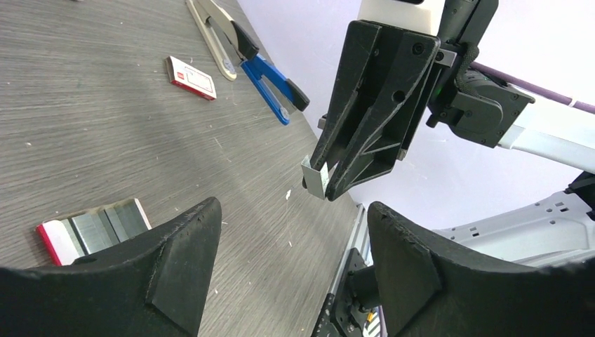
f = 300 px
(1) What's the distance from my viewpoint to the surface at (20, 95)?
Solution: 22.3 centimetres.
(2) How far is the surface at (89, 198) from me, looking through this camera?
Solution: 23.0 centimetres.
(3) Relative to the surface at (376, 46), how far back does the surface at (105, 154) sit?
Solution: 4.3 centimetres.
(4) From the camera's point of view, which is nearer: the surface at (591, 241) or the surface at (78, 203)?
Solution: The surface at (78, 203).
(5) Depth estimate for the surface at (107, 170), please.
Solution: 25.3 centimetres.
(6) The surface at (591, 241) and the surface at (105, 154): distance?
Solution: 52.9 centimetres.
